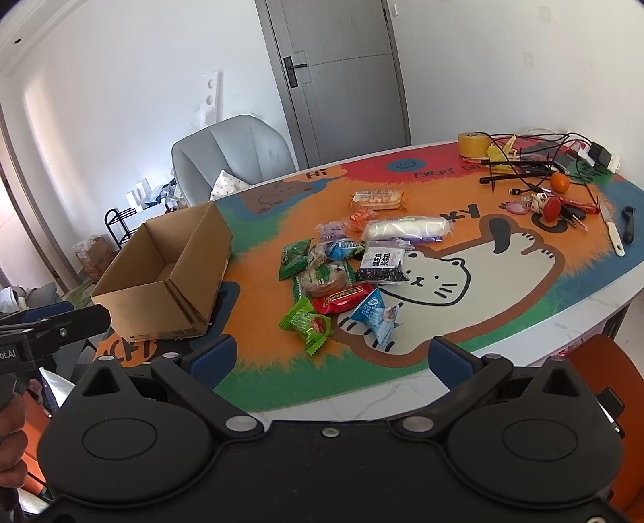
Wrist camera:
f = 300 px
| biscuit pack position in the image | (378, 199) |
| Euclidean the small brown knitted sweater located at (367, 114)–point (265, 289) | Not in this picture |
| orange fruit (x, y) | (560, 182) |
